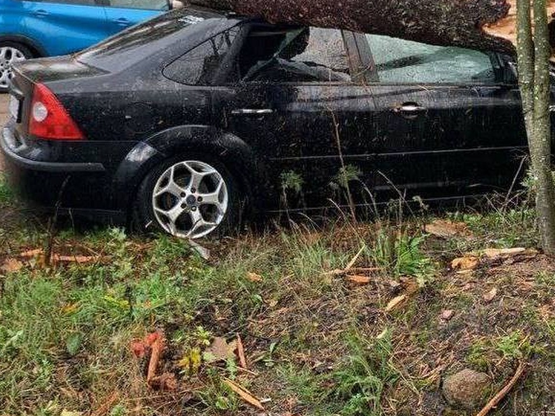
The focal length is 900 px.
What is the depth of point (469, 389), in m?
3.17
